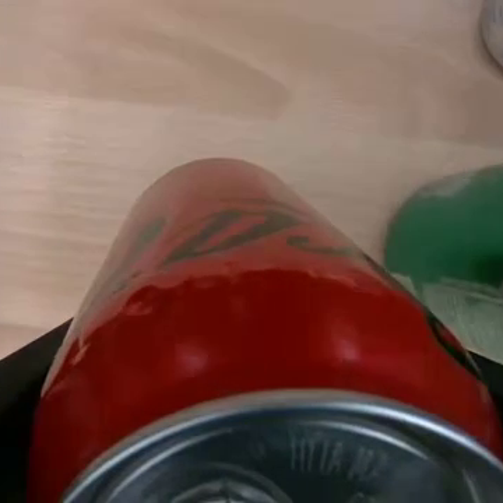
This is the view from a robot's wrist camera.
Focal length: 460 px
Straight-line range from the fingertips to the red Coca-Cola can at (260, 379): 55 mm.
